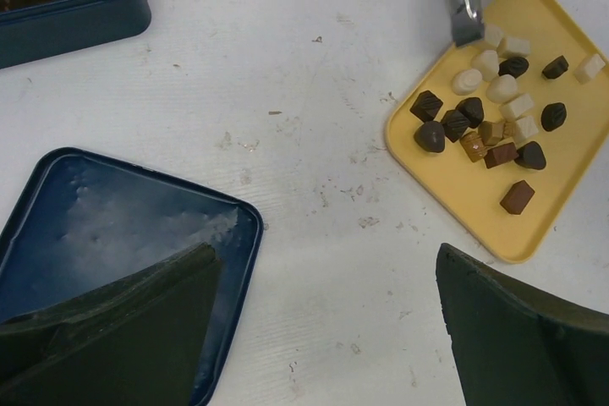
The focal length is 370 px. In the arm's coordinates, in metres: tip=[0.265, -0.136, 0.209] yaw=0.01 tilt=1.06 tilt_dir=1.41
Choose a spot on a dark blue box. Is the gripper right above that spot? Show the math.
Dark blue box: at (41, 31)
Where the gripper would land: (270, 255)
Error right in the picture ~ -0.181 m
Error up in the picture ~ 0.166 m
Picture right, in the arm's axes = (cos(yaw), sin(yaw)) = (cos(0.01), sin(0.01)) = (1.000, 0.010)
Picture up, in the arm's axes = (-sin(yaw), cos(yaw)) = (-0.010, 1.000)
Move = error right * picture right + error up * picture up = -0.181 * (1.000, 0.010) + 0.166 * (-0.010, 1.000) = (-0.183, 0.164) m
New position = tip + move = (0.265, -0.136) + (-0.183, 0.164) = (0.082, 0.028) m
Length of the move = sqrt((-0.183)**2 + 0.164**2) = 0.246 m
Lined up (within 0.02 m)? 0.246 >= 0.02, so no
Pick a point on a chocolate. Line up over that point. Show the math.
Chocolate: at (426, 106)
Where the gripper would land: (270, 255)
Error right in the picture ~ 0.155 m
Error up in the picture ~ 0.155 m
Picture right, in the arm's axes = (cos(yaw), sin(yaw)) = (cos(0.01), sin(0.01)) = (1.000, 0.010)
Picture up, in the arm's axes = (-sin(yaw), cos(yaw)) = (-0.010, 1.000)
Move = error right * picture right + error up * picture up = 0.155 * (1.000, 0.010) + 0.155 * (-0.010, 1.000) = (0.153, 0.157) m
New position = tip + move = (0.265, -0.136) + (0.153, 0.157) = (0.418, 0.021) m
Length of the move = sqrt(0.153**2 + 0.157**2) = 0.219 m
Lined up before the move (within 0.02 m)? 0.219 >= 0.02, so no
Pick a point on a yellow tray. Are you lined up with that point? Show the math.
Yellow tray: at (469, 186)
Where the gripper would land: (270, 255)
Error right in the picture ~ 0.214 m
Error up in the picture ~ 0.077 m
Picture right, in the arm's axes = (cos(yaw), sin(yaw)) = (cos(0.01), sin(0.01)) = (1.000, 0.010)
Picture up, in the arm's axes = (-sin(yaw), cos(yaw)) = (-0.010, 1.000)
Move = error right * picture right + error up * picture up = 0.214 * (1.000, 0.010) + 0.077 * (-0.010, 1.000) = (0.213, 0.079) m
New position = tip + move = (0.265, -0.136) + (0.213, 0.079) = (0.478, -0.057) m
Length of the move = sqrt(0.213**2 + 0.079**2) = 0.227 m
Lined up (within 0.02 m)? 0.227 >= 0.02, so no
